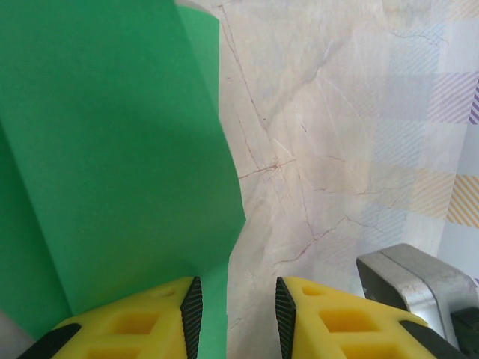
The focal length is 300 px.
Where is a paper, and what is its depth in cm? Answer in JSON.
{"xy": [108, 93], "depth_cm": 6.5}
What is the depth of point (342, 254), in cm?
18.4
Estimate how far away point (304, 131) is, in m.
0.125
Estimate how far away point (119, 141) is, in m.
0.069
